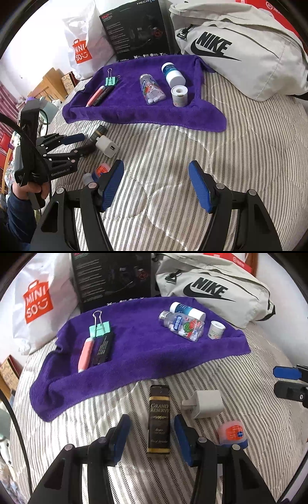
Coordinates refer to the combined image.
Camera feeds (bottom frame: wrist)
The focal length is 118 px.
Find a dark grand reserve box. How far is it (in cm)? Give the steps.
Position in the image: (159, 419)
Edges: (148, 419), (170, 419)
Size in the image = 170 - 148 = 22 px
Physical size ≈ 2.2 cm
Depth = focal length × physical size / size in the image = 118 × 2.2 / 22 = 11.8 cm
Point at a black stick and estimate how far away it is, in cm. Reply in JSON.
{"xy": [102, 348], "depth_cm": 16.2}
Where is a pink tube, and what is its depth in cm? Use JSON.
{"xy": [86, 354], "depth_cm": 15.8}
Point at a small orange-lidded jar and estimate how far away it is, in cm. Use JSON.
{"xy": [232, 432], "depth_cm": 9.6}
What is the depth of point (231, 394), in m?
0.14
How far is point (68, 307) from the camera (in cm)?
19.7
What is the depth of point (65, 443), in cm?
10.5
